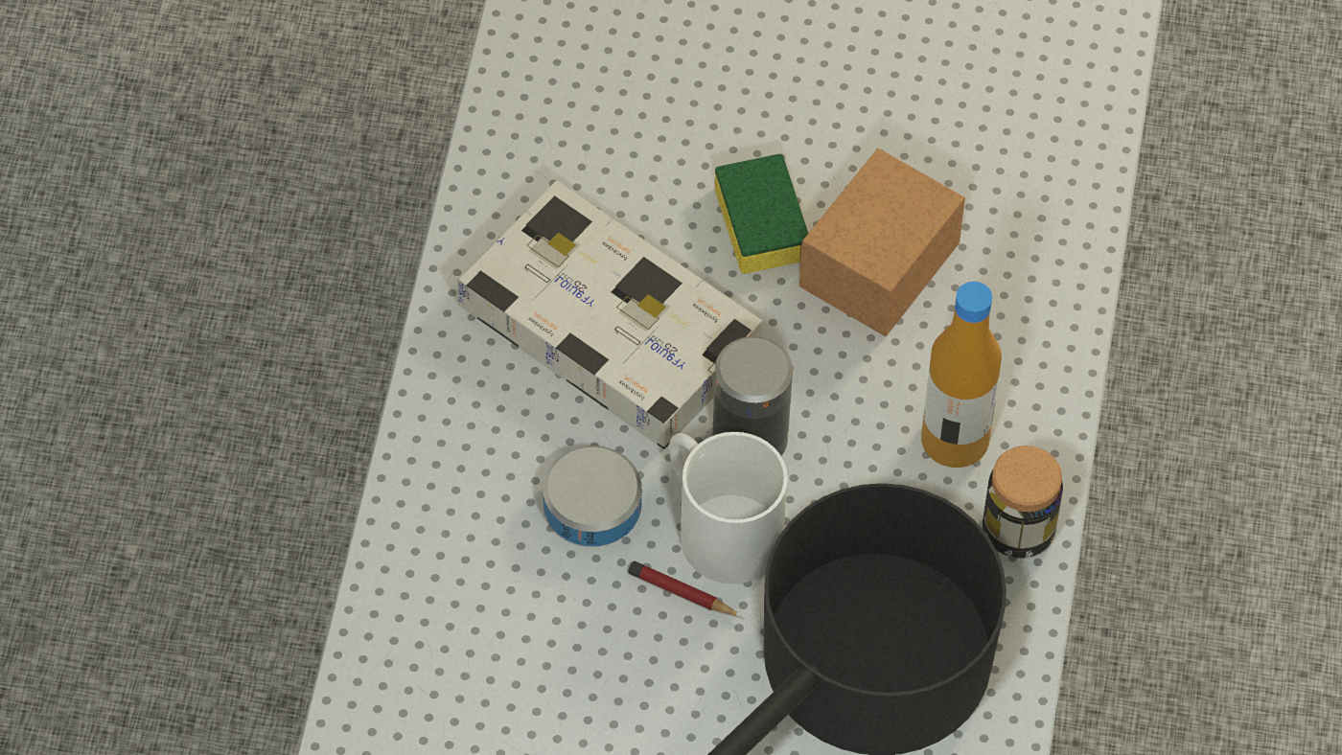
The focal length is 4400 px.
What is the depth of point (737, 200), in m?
3.924
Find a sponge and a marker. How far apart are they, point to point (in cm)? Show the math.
Sponge: pixel (761, 213), depth ≈ 391.8 cm
Marker: pixel (680, 588), depth ≈ 374.6 cm
Offset in the image plane ≈ 33.4 cm
Depth offset = 391.8 − 374.6 = 17.2 cm
Straight-line distance = √(offset in the image plane² + depth offset²) = √(33.4² + 17.2²) = 37.6 cm
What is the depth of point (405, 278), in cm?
478.6
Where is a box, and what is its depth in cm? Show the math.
Location: (881, 241)
Opposite edges: (831, 305), (930, 178)
Size in the image = √((930 − 831)² + (305 − 178)²) = 161 px
Actual size ≈ 14.2 cm
Depth = focal length × actual size ÷ size in the image = 4400 × 14.2 ÷ 161 = 388.1 cm
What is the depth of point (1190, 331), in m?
4.763
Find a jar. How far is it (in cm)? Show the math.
Location: (1023, 501)
Opposite edges: (986, 495), (1059, 508)
Size in the image = √((1059 − 986)² + (508 − 495)²) = 74 px
Actual size ≈ 6.2 cm
Depth = focal length × actual size ÷ size in the image = 4400 × 6.2 ÷ 74 = 368.6 cm
